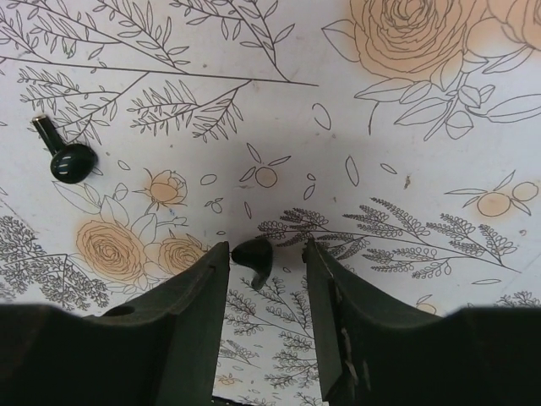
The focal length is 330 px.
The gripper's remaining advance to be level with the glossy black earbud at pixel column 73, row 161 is 2cm.
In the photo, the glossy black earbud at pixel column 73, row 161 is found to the left of the gripper.
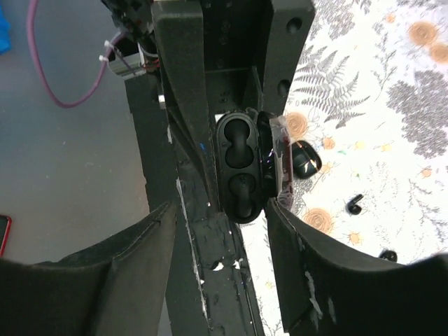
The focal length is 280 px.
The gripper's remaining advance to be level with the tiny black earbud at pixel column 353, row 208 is 12cm.
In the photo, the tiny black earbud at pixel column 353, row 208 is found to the right of the gripper.
